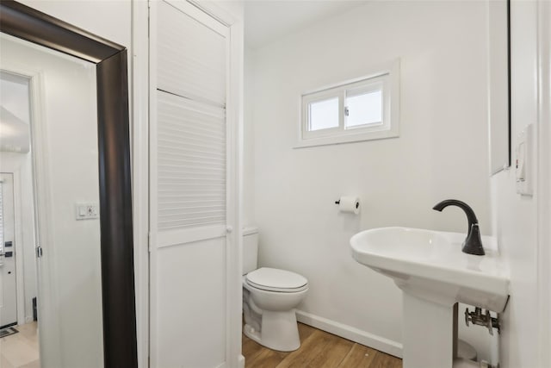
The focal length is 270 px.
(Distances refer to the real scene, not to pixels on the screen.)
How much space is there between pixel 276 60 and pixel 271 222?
4.79 ft

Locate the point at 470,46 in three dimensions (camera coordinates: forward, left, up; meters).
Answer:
(1.56, -1.14, 0.80)

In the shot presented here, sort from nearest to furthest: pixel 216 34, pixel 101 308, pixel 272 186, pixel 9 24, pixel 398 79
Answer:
pixel 9 24 < pixel 101 308 < pixel 216 34 < pixel 398 79 < pixel 272 186

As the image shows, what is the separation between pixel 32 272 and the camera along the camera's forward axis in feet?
2.96

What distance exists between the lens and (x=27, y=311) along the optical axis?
887 millimetres

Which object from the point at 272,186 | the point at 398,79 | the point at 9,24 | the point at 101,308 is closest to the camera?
the point at 9,24

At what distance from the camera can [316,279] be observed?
2.17 metres

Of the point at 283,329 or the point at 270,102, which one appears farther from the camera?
the point at 270,102

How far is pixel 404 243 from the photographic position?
4.63 ft

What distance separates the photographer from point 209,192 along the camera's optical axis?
1496 millimetres

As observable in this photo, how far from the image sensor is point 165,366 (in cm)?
129

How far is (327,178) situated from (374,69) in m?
0.85

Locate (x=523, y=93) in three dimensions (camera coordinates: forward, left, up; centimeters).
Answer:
(54, -50, 18)

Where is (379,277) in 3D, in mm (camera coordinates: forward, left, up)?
(1847, -717, -642)

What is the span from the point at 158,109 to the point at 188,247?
0.70m

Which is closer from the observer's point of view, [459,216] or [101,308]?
[101,308]

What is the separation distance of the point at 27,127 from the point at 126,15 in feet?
2.00

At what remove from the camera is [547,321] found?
34 cm

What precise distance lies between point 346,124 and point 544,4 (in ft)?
5.78

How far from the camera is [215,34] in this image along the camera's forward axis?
1.50 metres

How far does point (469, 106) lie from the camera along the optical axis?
1.56 m

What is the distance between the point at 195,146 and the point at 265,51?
1.51 metres

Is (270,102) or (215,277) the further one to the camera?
(270,102)
